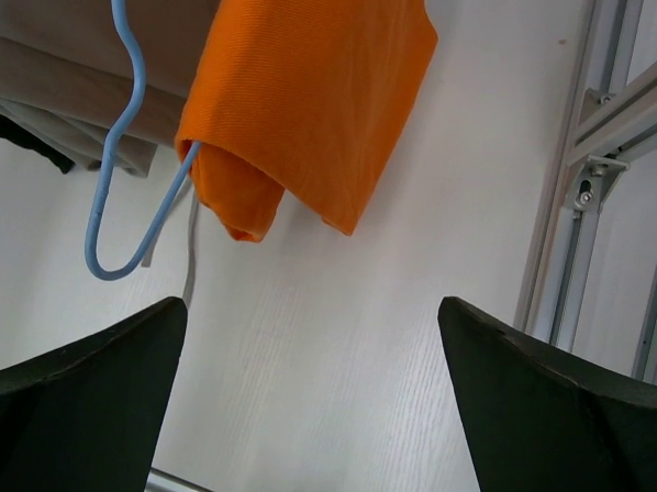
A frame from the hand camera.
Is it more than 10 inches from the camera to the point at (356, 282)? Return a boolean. True
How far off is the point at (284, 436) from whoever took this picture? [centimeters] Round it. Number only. 44
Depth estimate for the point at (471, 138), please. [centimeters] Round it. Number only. 46
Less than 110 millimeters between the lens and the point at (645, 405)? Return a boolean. True
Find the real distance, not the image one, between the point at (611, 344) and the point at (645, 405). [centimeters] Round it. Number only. 44
